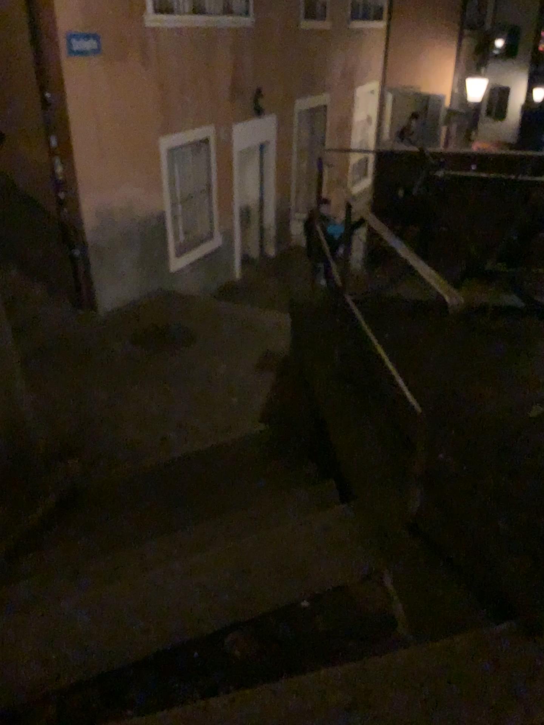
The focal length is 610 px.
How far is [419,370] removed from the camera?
10.2 feet

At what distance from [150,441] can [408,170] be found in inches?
109

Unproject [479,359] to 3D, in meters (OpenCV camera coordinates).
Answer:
(1.10, 0.03, 3.21)

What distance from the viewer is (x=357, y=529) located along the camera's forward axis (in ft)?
7.14

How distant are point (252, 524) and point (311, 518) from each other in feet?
0.94

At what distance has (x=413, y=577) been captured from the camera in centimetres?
194

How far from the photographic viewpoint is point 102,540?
2520 mm

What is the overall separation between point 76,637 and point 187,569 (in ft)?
1.42

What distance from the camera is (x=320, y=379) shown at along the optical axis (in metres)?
3.08

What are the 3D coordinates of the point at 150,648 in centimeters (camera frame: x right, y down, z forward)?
(-34, 82, 170)

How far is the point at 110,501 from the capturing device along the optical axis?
3299mm

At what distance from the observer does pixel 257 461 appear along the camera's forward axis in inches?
141

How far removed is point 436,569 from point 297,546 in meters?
0.46

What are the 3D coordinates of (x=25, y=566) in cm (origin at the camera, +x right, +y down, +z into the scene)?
(-95, 82, 235)

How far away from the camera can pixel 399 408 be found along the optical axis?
2771 mm

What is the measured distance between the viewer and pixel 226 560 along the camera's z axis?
80.4 inches
